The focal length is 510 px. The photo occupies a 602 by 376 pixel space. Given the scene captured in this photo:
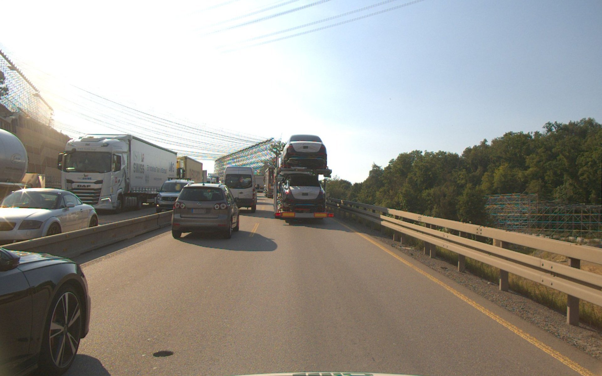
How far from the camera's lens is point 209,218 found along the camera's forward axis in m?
14.4

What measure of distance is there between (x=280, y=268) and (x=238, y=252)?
2618mm

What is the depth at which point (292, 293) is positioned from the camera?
292 inches

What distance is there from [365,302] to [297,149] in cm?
1448

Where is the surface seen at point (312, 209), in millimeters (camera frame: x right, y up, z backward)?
(299, -1037, -22580)

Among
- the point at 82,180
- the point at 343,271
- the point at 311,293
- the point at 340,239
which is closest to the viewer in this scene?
the point at 311,293

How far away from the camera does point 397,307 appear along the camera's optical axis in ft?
21.8

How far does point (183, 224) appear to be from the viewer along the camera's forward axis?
46.8ft

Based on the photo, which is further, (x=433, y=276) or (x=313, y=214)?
(x=313, y=214)

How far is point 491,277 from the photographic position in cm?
979

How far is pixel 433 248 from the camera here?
12.2 meters

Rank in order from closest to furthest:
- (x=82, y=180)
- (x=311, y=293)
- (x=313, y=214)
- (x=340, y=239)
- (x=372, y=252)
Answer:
(x=311, y=293)
(x=372, y=252)
(x=340, y=239)
(x=313, y=214)
(x=82, y=180)

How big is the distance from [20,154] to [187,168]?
101 ft

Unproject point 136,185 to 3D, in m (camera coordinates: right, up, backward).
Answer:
(-9.60, -0.02, -28.75)

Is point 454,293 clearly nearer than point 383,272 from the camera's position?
Yes

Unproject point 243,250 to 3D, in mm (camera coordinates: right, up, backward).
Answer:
(-1525, -1526, -12291)

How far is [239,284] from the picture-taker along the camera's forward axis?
8.08 metres

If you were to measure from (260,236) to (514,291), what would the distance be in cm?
907

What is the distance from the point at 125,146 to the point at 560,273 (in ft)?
79.4

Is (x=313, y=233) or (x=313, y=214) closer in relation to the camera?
(x=313, y=233)

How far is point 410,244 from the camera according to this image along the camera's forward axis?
48.1 ft

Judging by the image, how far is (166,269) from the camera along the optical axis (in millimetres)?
9301

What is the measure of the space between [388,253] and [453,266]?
1.83 meters
